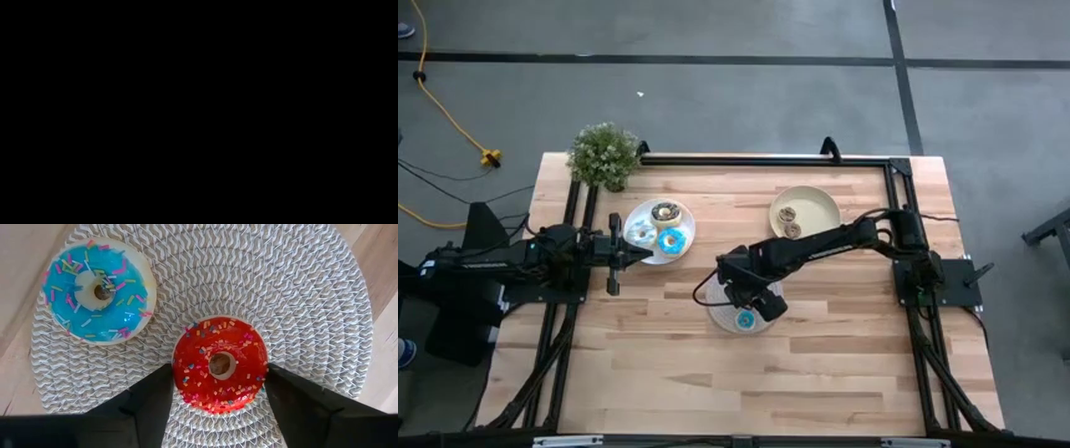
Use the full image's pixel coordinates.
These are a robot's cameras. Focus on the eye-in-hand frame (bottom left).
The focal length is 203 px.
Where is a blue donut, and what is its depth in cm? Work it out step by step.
Position in the image: (98, 291)
Endpoints: (77, 336), (123, 244)
Apparent size = sqrt((123 - 77)^2 + (336 - 244)^2) = 103 px
Real size ≈ 4.6 cm
Depth = focal length * real size / apparent size = 203 * 4.6 / 103 = 9.1 cm
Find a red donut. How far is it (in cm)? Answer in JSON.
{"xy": [219, 364], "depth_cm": 10.1}
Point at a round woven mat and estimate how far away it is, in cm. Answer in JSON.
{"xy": [298, 293], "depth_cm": 11.5}
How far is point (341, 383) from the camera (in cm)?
12.5
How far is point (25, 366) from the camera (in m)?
0.106
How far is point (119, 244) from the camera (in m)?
0.087
